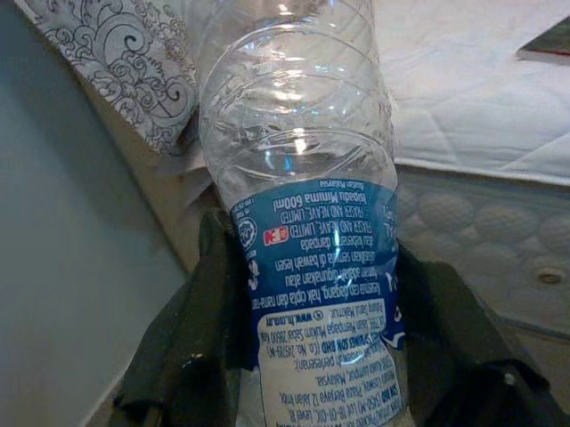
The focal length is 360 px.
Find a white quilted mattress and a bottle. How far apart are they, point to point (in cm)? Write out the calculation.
White quilted mattress: at (477, 110), depth: about 43.2 cm
Bottle: at (296, 124), depth: about 8.6 cm
Gap in the image plane: about 24.6 cm
Depth gap = 43.2 - 8.6 = 34.6 cm
Distance = sqrt(gap in the image plane^2 + depth gap^2) = sqrt(24.6^2 + 34.6^2) = 42.5 cm
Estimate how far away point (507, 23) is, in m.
0.552
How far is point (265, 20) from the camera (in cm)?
9.6
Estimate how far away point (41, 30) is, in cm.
41.7
